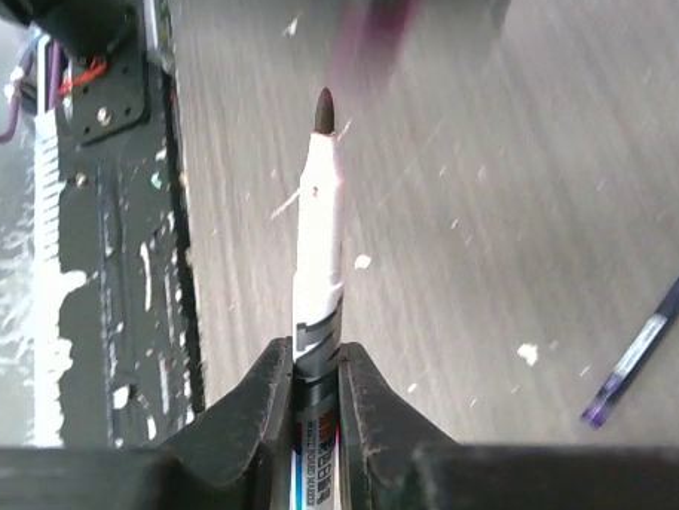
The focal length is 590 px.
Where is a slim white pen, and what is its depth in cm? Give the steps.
Location: (318, 280)
Opposite edges: (292, 337), (338, 338)
Size in pixels = √((338 − 292)² + (338 − 337)²) = 46 px
Actual size ≈ 1.0 cm
Depth = focal length × actual size / size in pixels = 590 × 1.0 / 46 = 12.8 cm
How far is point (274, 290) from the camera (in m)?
0.36
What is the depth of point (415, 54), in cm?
37.2
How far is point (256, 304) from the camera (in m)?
0.37
